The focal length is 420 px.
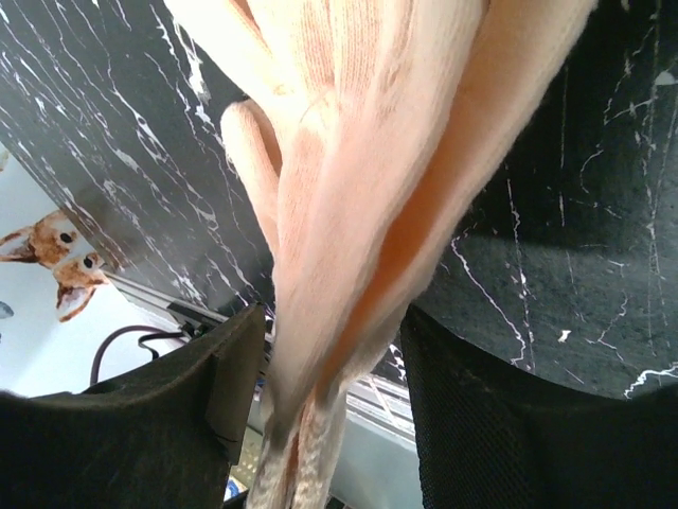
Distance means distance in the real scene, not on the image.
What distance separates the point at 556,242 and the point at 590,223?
13 mm

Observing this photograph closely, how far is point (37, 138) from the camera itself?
393 millimetres

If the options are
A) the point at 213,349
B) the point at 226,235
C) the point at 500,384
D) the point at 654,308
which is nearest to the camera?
the point at 500,384

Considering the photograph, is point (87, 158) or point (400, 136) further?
point (87, 158)

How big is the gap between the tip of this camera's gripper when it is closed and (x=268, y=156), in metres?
0.071

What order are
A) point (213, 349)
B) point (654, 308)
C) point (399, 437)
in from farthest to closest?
1. point (399, 437)
2. point (654, 308)
3. point (213, 349)

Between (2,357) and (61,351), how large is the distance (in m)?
0.071

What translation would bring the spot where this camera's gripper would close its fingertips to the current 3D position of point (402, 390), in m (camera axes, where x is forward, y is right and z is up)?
(0.133, 0.045, -0.070)

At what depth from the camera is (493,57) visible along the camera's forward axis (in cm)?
8.7

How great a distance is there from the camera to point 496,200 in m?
0.136

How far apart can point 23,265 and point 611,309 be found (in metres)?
0.685

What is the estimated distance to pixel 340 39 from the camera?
0.343 feet

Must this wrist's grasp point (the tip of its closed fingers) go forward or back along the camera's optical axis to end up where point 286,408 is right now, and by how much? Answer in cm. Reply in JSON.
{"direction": "back", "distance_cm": 3.0}

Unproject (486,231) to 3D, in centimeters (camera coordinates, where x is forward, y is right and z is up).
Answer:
(14.7, 5.2, 1.0)

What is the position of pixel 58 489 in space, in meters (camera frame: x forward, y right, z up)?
(0.046, -0.032, -0.026)

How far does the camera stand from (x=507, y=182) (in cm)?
12.9

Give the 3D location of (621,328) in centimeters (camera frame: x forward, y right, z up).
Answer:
(14.0, 9.6, -2.3)

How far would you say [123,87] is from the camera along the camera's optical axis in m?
0.232

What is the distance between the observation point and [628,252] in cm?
12.0

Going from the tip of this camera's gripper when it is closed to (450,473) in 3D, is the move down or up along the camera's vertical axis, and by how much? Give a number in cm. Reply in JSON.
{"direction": "down", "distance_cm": 2.6}

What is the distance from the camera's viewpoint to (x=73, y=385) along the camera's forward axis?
63.7 cm

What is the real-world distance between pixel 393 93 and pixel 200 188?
19.3 cm

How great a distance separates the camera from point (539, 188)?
0.406 feet

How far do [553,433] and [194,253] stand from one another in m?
0.332

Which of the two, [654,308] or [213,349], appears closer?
[213,349]

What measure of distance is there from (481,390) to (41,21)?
302 mm
